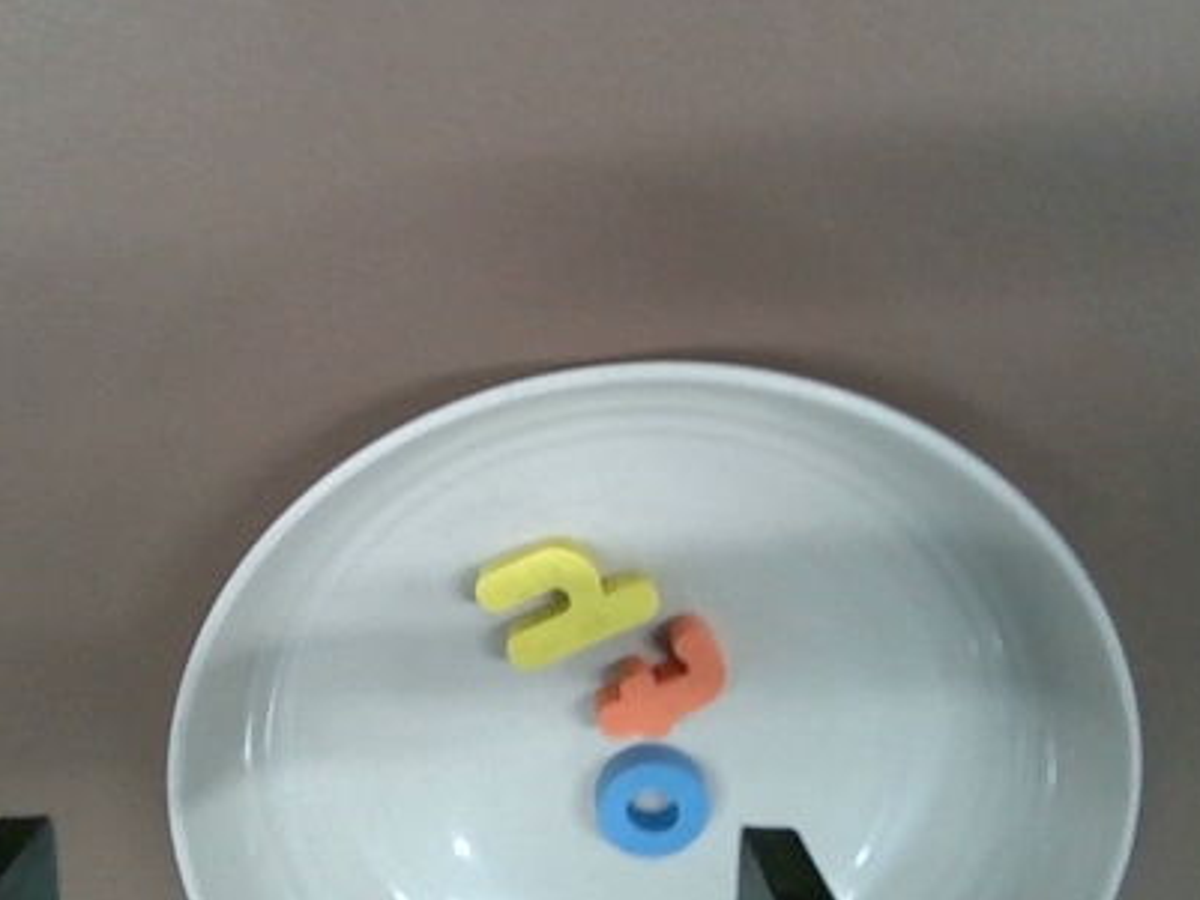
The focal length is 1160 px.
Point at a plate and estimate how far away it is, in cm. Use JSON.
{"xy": [411, 895], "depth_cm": 26.9}
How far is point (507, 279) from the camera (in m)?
0.229
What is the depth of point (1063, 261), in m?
0.223
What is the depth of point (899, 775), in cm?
25.5
